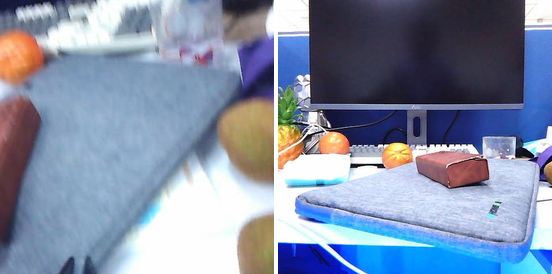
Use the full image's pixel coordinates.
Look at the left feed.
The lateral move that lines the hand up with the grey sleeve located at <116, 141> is 8 mm to the right.
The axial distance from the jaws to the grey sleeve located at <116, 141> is 190 mm.
